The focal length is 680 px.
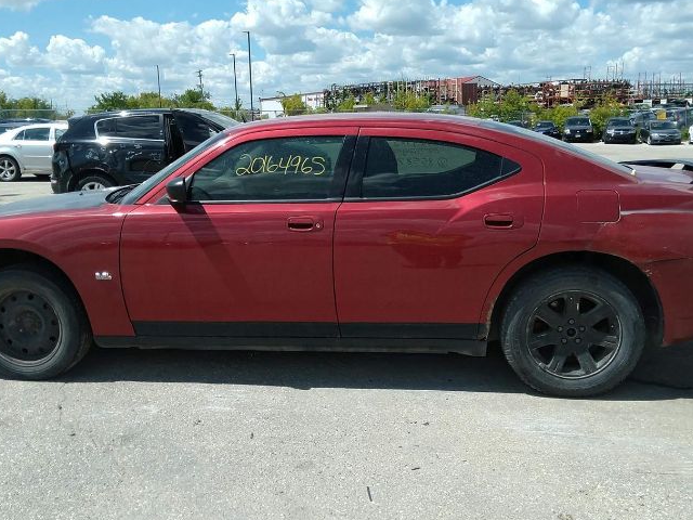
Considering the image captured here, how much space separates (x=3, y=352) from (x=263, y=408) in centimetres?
177

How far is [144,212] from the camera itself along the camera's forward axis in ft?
13.1

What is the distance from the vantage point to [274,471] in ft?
10.4

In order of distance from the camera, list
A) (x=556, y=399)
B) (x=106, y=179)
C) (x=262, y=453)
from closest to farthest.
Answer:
(x=262, y=453), (x=556, y=399), (x=106, y=179)

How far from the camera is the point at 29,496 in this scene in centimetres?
298

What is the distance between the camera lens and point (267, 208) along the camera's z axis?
3.89 metres

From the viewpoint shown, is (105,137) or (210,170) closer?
(210,170)

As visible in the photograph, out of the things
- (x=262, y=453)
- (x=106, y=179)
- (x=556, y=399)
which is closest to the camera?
(x=262, y=453)

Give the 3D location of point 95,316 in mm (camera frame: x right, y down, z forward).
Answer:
(-1521, 344, 4101)

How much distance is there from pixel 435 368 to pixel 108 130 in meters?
8.94

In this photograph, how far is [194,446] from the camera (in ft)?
11.2

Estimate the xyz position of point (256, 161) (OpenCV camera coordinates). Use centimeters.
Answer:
(-54, -58, 402)

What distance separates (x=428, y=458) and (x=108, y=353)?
254 centimetres

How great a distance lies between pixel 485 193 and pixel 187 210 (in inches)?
67.5

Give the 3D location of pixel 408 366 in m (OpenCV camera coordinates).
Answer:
(0.41, 0.70, 4.45)

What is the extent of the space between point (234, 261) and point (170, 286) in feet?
1.40

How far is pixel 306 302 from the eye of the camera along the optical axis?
3914 mm

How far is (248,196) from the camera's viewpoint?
397 centimetres

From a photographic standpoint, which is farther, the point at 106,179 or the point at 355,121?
the point at 106,179

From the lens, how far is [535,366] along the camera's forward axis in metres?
3.89

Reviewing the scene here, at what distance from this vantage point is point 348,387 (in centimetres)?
412

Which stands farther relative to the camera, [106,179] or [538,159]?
[106,179]

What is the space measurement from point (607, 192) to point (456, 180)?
2.72ft
